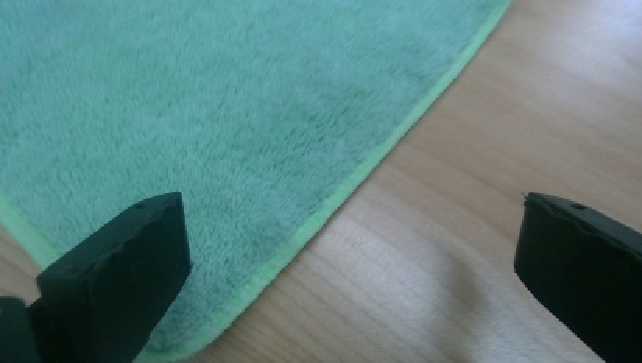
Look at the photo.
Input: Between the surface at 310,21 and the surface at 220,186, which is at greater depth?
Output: the surface at 310,21
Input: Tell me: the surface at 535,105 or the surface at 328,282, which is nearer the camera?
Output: the surface at 328,282
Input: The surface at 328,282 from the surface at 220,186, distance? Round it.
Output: ~2 inches
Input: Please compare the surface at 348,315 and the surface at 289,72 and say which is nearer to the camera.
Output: the surface at 348,315
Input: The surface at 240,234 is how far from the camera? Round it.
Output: ~5 inches
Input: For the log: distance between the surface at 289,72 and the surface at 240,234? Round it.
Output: ~3 inches
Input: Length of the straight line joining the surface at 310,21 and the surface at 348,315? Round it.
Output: ~5 inches
